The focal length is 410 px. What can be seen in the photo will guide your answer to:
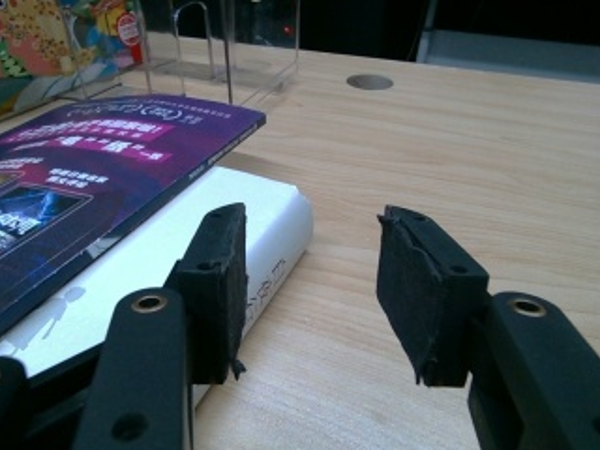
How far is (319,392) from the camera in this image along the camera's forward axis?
16.0cm

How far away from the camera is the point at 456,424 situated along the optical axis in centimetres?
15.3

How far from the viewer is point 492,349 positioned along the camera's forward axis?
69mm

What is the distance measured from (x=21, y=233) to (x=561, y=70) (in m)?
1.911

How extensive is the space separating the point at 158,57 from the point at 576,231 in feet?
1.114

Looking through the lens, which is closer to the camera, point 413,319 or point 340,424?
point 413,319

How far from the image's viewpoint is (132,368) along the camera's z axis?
0.179ft

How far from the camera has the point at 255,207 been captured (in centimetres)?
19.0

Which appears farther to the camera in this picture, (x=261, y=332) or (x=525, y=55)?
(x=525, y=55)

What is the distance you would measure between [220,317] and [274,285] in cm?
11.3

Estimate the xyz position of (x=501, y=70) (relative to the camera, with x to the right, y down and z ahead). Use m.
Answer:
(0.810, -0.624, 1.675)

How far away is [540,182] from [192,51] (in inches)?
16.55

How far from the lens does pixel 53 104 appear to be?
0.382 meters

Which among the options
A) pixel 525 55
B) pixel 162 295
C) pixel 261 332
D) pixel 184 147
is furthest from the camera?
pixel 525 55

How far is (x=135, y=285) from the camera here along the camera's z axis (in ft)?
0.488

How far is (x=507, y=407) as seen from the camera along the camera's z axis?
2.68 inches

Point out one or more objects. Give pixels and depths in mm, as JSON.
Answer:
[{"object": "white book", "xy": [259, 233], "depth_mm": 176}, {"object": "purple magazine", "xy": [25, 233], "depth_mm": 159}]

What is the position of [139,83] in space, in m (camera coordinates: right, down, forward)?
(-0.170, -0.150, 0.422)
